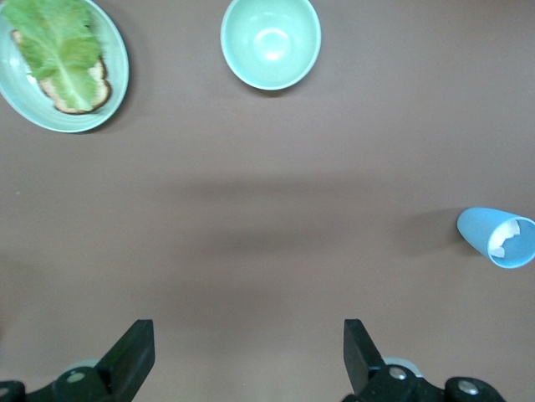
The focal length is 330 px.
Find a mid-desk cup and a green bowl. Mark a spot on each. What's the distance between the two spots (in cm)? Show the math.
Mid-desk cup: at (498, 238), depth ≈ 46.6 cm
Green bowl: at (270, 40), depth ≈ 47.5 cm
Difference across the image ≈ 44.0 cm
Depth difference = 47.5 - 46.6 = 0.9 cm
Total distance = sqrt(difference across the image^2 + depth difference^2) = sqrt(44.0^2 + 0.9^2) = 44.0 cm
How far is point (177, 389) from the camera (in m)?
0.64
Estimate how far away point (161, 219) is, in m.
0.56
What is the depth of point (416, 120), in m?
0.52
